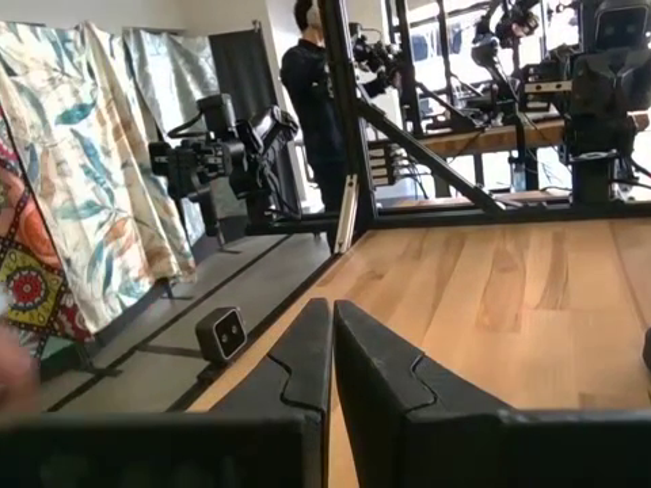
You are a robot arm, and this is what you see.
[request] Give the depth of the surface at x=163, y=53 relative to the camera. In feet, please. Leave out the unit.
[reply] 10.3
[request] Give the depth of the surface at x=92, y=79 relative to the camera. In feet, please. Leave out the unit.
[reply] 8.1
[request] Give the depth of the surface at x=478, y=191 relative to the camera. In feet, please. Leave out the unit.
[reply] 2.4
[request] Give the depth of the surface at x=140, y=87 relative to the camera. In feet, please. Leave out the unit.
[reply] 9.4
[request] Give the depth of the surface at x=149, y=290 relative to the camera. In feet, please. Leave out the unit.
[reply] 8.9
